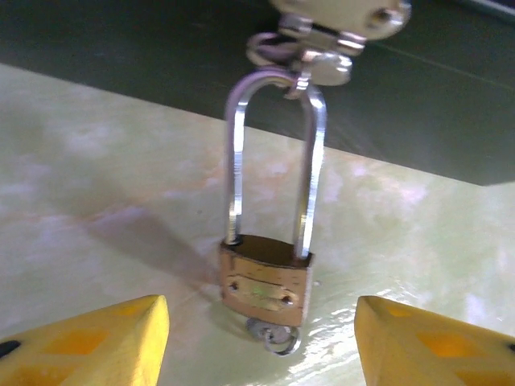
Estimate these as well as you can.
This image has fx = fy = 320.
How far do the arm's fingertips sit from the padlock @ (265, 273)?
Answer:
The padlock @ (265, 273) is 1.2 cm away.
